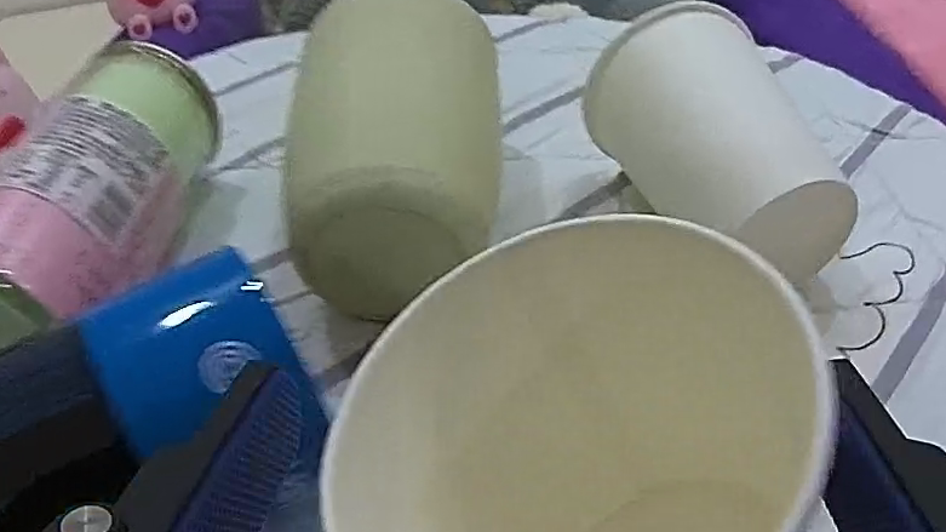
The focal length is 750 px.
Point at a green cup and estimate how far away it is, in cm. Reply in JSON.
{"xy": [394, 150], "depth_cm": 20.8}
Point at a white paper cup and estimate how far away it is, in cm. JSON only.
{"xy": [683, 101], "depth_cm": 23.4}
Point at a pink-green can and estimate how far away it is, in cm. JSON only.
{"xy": [85, 205], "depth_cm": 18.9}
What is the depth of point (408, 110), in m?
0.221
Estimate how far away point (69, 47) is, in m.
1.033
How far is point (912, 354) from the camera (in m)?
0.208
